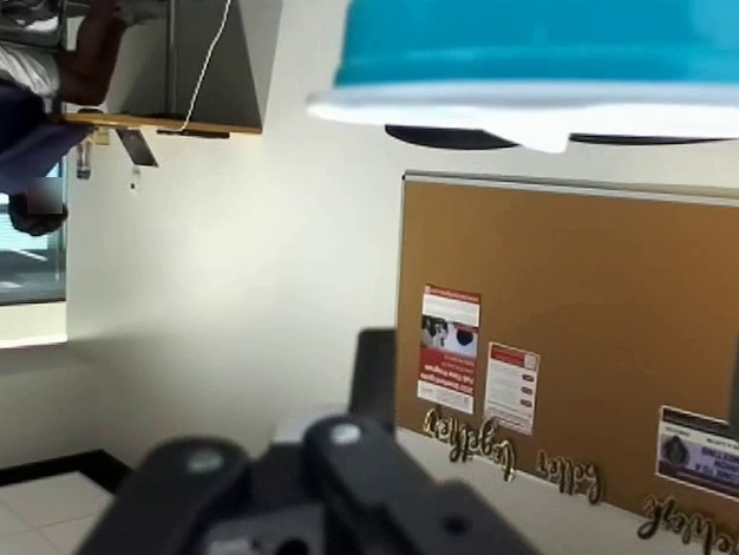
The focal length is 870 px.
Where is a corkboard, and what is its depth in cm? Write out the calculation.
Pixel: (620, 280)
Endpoints: (624, 508), (662, 198)
Size in pixels = √((662 - 624)² + (508 - 198)²) = 312 px
Physical size ≈ 96.8 cm
Distance from the camera = focal length · physical size / size in pixels = 870 · 96.8 / 312 = 269.9 cm
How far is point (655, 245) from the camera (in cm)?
257.9
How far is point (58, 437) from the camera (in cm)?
525.2
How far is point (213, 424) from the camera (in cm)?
442.8
